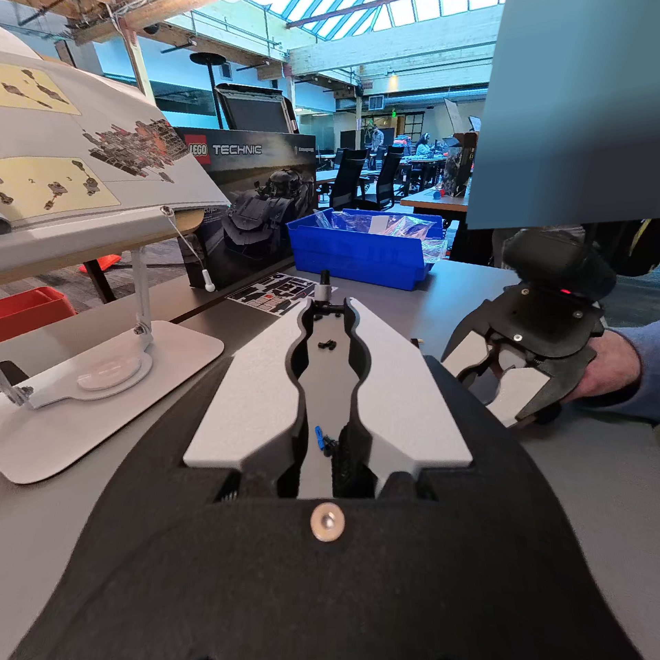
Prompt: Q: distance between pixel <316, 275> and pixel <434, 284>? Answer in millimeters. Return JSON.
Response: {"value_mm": 246}

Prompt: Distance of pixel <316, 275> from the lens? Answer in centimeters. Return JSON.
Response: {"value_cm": 60.3}

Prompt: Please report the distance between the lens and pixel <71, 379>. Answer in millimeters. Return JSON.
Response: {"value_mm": 321}

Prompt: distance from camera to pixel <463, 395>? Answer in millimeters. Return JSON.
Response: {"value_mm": 79}

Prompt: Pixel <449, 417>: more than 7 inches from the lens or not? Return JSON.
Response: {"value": false}

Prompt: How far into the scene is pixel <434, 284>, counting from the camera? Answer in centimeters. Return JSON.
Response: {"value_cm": 56.1}

